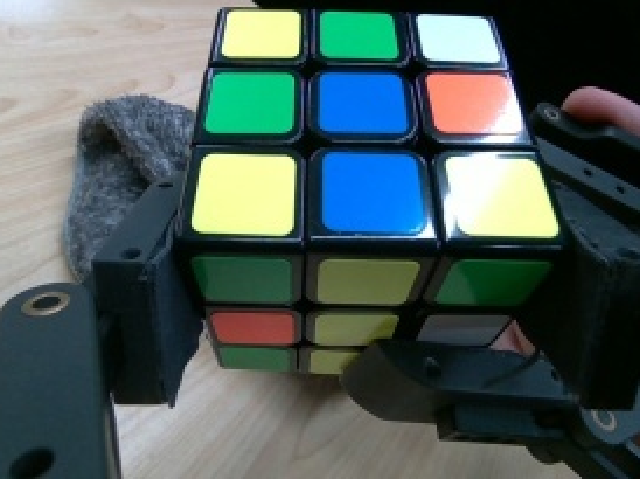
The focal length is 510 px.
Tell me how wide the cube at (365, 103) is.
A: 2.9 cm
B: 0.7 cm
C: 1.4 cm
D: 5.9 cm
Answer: D
